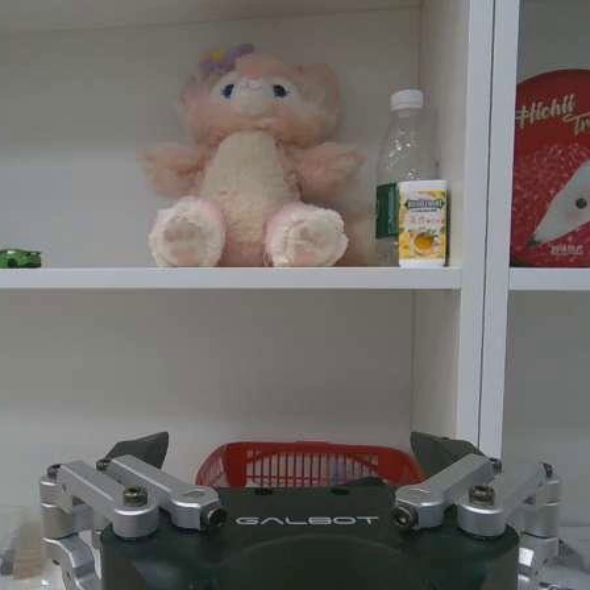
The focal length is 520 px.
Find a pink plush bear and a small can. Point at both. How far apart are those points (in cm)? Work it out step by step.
Pink plush bear: pixel (260, 115), depth ≈ 56.2 cm
Small can: pixel (424, 210), depth ≈ 47.1 cm
Difference in the image plane ≈ 19.4 cm
Depth difference = 56.2 - 47.1 = 9.1 cm
Straight-line distance = √(difference in the image plane² + depth difference²) = √(19.4² + 9.1²) = 21.4 cm
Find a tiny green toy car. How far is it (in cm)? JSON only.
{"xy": [8, 257], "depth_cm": 57.4}
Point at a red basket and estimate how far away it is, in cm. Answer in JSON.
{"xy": [304, 464], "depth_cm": 69.3}
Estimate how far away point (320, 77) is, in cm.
61.2
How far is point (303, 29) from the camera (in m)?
0.652
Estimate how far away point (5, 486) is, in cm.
76.5
